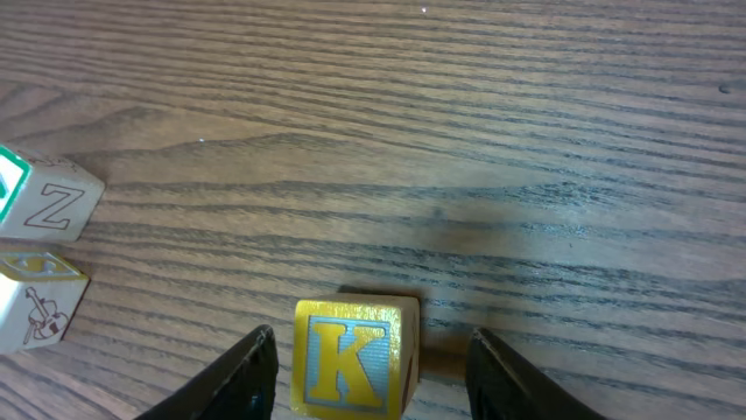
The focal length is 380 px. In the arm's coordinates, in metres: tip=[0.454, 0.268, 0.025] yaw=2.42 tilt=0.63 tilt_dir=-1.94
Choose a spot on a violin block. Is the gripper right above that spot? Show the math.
Violin block: at (42, 284)
Spot straight below the gripper: (369, 347)
Gap right in the picture ~ -0.133 m
Gap up in the picture ~ 0.013 m
Picture right, in the arm's axes = (cos(yaw), sin(yaw)) = (cos(2.42), sin(2.42)) = (-0.751, 0.661)
Picture up, in the arm's axes = (-sin(yaw), cos(yaw)) = (-0.661, -0.751)
Move = gap right * picture right + gap up * picture up = -0.133 * (-0.751, 0.661) + 0.013 * (-0.661, -0.751) = (0.091, -0.098) m
New position = tip + move = (0.454, 0.268) + (0.091, -0.098) = (0.545, 0.170) m
Distance to move = sqrt(0.091**2 + (-0.098)**2) = 0.134 m
Lined up (within 0.02 m)? 0.134 >= 0.02, so no
